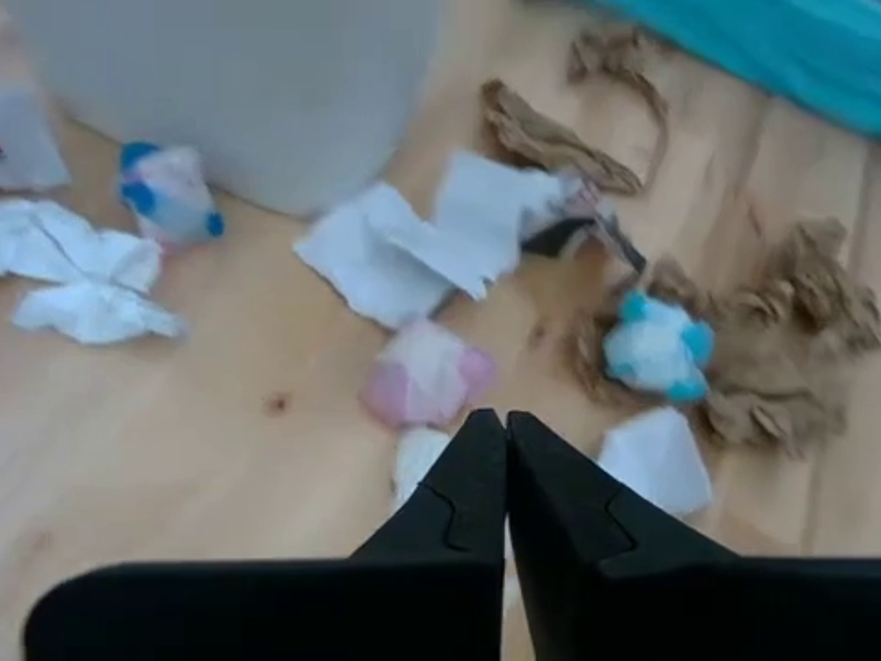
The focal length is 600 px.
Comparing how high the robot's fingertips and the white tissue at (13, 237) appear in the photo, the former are lower.
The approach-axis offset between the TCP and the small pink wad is 15.4 cm.
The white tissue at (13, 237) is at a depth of 27.6 cm.
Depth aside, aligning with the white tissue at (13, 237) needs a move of 21.7 cm left and 0.5 cm up.
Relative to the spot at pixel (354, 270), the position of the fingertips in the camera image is lower.
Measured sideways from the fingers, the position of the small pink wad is 1.9 cm left.
